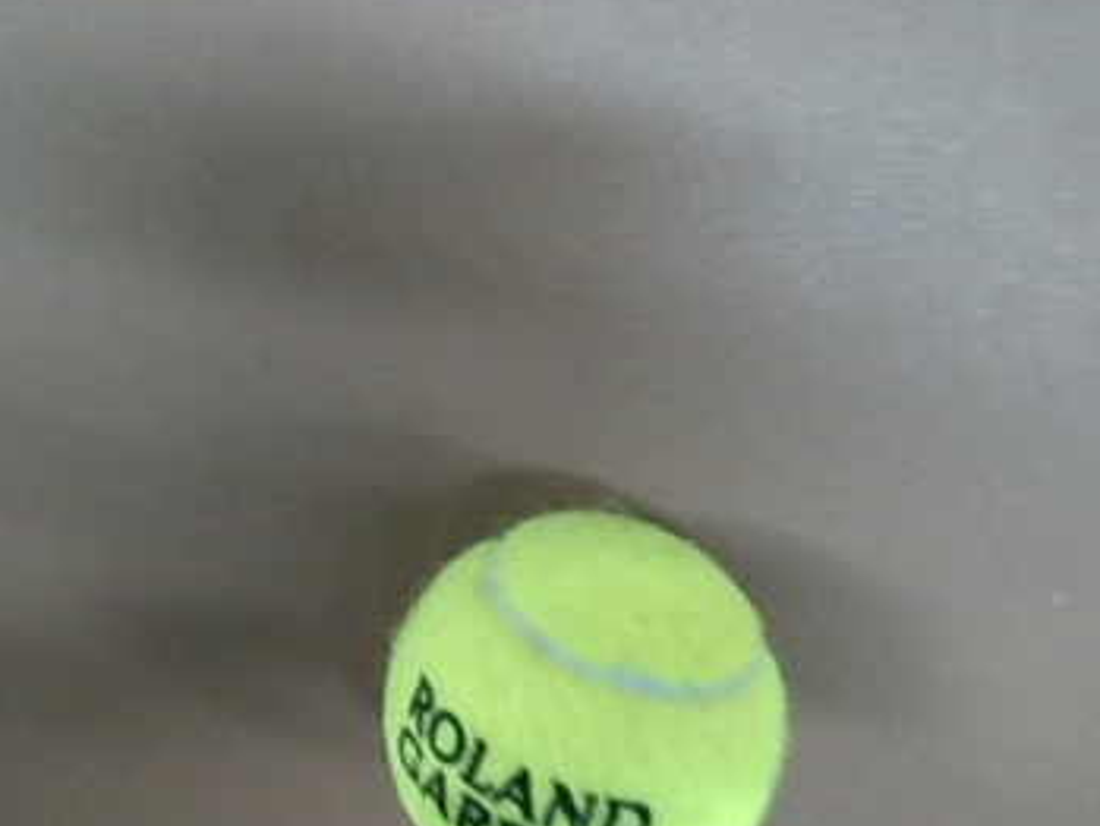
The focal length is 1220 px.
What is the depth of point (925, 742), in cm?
24.3
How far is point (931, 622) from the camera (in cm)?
23.7
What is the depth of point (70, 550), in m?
0.241
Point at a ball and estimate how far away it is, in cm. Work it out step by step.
Location: (587, 695)
Opposite edges: (382, 717), (786, 717)
Span in the image = 786 - 382 = 404 px
True span ~ 6.5 cm
Distance = focal length * true span / span in the image = 1220 * 6.5 / 404 = 19.6 cm
